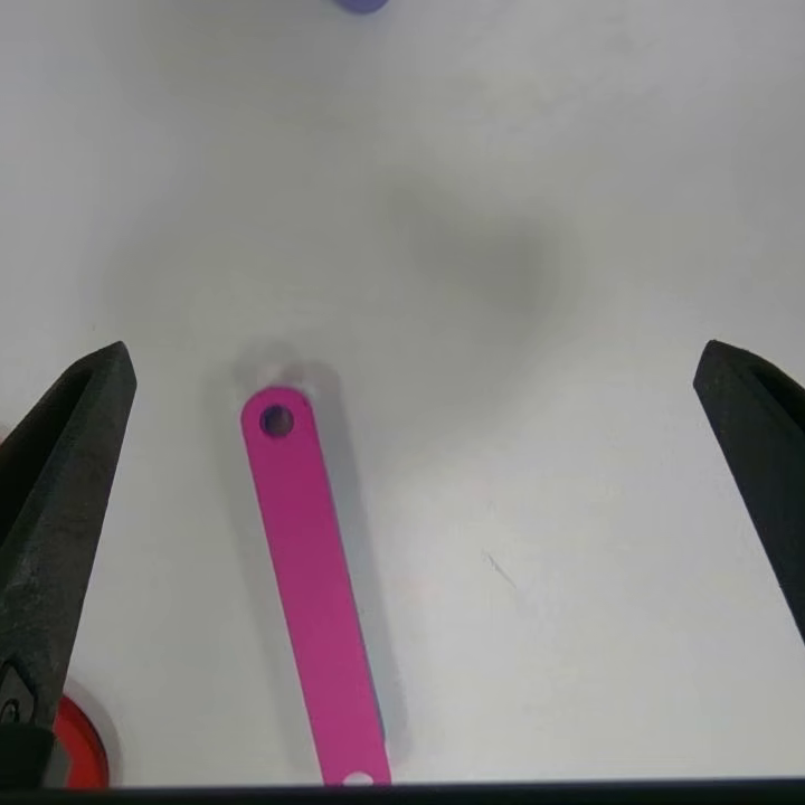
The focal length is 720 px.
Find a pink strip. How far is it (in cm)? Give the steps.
Pixel: (286, 456)
Endpoints: (280, 596), (349, 580)
Span in pixels = √((349 − 280)² + (596 − 580)²) = 71 px
Real span ≈ 2.0 cm
Depth = focal length × real span ÷ span in pixels = 720 × 2.0 ÷ 71 = 20.3 cm
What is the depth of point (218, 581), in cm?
21.7
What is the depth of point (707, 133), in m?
0.202
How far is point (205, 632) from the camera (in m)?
0.219
